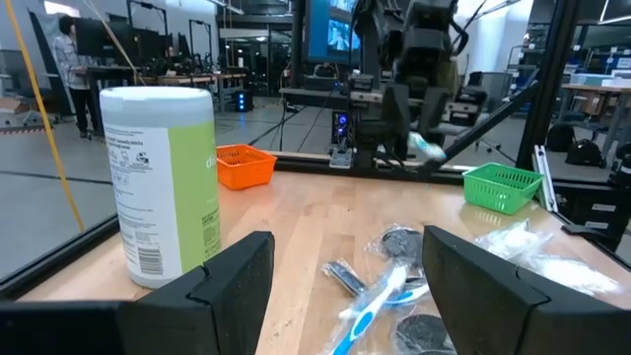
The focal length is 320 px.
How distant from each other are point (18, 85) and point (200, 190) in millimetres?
6339

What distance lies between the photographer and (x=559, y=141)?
396.2 cm

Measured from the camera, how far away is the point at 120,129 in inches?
11.68

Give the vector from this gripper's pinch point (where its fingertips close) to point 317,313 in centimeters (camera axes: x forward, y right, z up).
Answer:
(22.7, -1.0, -12.0)

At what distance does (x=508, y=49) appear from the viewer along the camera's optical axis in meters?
4.316

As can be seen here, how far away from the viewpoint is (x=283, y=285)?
1.234 ft

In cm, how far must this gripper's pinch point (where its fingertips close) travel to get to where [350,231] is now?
40.7

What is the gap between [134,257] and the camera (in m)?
0.346

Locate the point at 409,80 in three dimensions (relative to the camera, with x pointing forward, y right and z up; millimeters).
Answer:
(437, 126, 138)

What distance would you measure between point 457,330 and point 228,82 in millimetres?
5453

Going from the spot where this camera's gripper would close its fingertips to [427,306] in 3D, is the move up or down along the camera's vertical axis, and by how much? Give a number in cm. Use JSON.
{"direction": "down", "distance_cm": 12.0}

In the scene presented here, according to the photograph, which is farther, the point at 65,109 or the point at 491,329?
the point at 65,109

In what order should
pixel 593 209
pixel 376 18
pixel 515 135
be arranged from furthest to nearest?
pixel 515 135
pixel 593 209
pixel 376 18

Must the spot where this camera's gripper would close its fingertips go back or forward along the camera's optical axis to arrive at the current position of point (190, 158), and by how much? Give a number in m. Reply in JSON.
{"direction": "forward", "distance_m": 0.215}

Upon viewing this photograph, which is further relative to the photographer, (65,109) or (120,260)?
(65,109)

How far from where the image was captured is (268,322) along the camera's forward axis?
0.320 metres

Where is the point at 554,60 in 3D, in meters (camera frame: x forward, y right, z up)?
(0.640, 0.479, 0.243)

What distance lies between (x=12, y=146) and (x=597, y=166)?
22.565 feet

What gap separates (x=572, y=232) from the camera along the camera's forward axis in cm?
52.9

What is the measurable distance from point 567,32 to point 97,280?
891 mm

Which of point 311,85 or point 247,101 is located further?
point 247,101

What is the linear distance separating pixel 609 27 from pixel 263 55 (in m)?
4.810

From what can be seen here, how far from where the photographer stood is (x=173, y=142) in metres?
0.308

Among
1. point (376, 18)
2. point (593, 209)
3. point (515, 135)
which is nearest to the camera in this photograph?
point (376, 18)

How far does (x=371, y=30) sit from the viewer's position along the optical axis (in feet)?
2.325

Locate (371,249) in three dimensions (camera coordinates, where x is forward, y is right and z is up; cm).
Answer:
(45.8, 7.6, -9.9)

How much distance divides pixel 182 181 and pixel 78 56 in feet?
14.631
